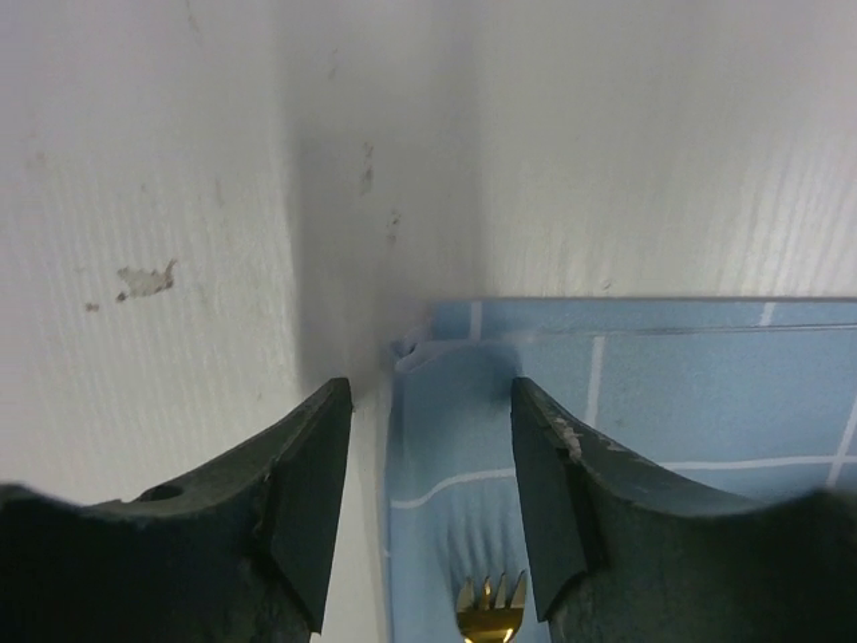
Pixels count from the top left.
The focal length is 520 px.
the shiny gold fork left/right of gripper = right
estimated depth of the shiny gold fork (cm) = 18.4
